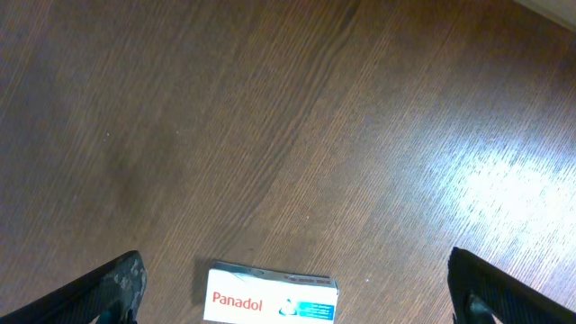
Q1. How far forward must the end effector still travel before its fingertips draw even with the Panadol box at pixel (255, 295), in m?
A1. approx. 0.120 m

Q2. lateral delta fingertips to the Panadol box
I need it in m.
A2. 0.029 m left

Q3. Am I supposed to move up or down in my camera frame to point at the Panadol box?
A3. down

